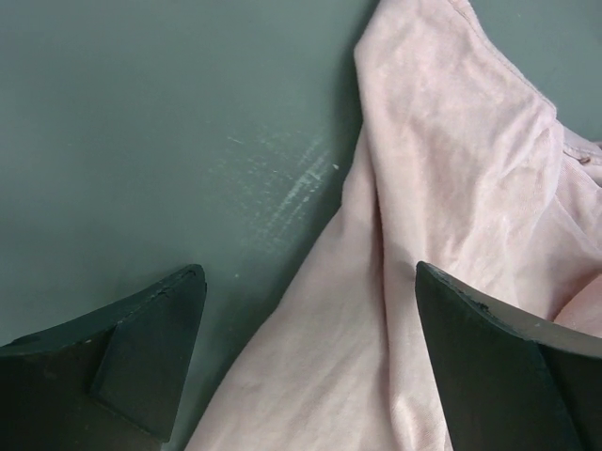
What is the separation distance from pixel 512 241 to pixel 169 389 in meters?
0.18

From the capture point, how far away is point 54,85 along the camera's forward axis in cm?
13.0

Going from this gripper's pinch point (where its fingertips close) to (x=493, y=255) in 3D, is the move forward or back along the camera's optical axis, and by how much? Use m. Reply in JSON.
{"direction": "forward", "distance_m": 0.039}

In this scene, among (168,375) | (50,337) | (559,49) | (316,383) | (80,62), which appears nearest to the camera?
(50,337)

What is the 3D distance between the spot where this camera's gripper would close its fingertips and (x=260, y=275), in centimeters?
2.3

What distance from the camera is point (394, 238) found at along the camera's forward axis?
0.504 ft

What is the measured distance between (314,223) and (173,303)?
0.07 m

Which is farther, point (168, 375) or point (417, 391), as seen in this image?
point (417, 391)

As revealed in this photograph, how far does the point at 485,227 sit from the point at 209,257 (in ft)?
0.44

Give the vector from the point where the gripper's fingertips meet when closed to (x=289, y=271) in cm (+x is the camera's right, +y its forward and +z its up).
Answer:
(-0.8, 1.4, -0.1)

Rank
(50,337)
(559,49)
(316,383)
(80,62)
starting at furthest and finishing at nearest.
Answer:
(559,49) → (316,383) → (80,62) → (50,337)

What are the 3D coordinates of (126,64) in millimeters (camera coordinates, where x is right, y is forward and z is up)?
(-68, 137, 61)

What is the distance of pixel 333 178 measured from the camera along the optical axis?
16.9 cm

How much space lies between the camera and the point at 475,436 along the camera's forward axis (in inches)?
3.68

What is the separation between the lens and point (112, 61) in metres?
0.14

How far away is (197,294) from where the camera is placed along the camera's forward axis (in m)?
0.14

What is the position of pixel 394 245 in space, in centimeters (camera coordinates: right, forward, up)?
(3.7, 15.4, -0.8)

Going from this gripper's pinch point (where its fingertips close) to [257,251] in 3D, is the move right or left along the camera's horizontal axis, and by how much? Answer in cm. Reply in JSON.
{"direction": "left", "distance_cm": 2.2}

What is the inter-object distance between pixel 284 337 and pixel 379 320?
0.140 ft

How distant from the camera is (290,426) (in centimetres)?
15.7

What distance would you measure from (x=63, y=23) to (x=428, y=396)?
207 millimetres

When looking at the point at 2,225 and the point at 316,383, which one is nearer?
the point at 2,225

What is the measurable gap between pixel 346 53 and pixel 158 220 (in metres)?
0.11

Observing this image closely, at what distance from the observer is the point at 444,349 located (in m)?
0.11

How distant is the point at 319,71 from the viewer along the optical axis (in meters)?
0.17

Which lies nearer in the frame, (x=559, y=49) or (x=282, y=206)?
(x=282, y=206)

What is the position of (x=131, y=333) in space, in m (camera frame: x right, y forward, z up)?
(-0.042, 0.089, -0.026)
